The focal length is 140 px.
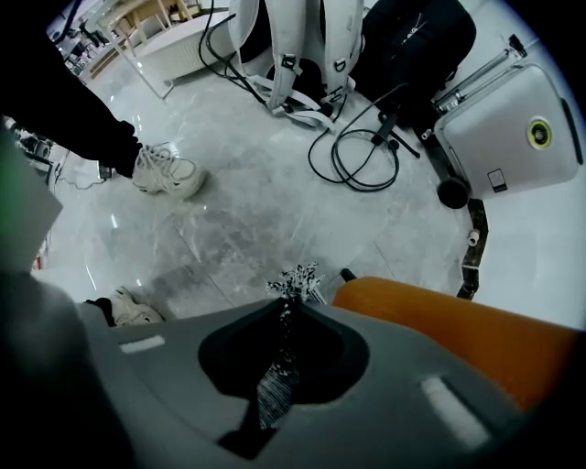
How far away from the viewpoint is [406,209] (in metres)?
0.368

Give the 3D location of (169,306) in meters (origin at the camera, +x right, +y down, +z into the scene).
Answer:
(-0.368, 0.227, 0.312)

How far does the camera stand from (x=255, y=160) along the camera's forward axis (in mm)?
352

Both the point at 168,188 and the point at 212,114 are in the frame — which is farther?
the point at 212,114

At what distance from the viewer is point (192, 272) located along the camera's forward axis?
0.324 m

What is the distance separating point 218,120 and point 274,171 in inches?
11.21

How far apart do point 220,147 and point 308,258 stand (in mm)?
407

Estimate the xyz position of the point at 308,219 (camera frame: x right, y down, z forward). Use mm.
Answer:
(45, -32, 348)

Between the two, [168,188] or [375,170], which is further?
[375,170]

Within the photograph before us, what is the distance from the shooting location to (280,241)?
0.341 metres

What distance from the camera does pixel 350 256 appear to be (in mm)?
348

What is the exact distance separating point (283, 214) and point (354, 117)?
439 millimetres

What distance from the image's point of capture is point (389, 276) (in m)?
0.351

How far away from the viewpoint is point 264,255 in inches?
13.25

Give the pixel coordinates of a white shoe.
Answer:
(165, 174)

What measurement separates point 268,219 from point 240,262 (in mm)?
130

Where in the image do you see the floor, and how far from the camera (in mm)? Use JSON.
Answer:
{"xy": [239, 212], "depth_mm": 341}

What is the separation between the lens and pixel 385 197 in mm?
365
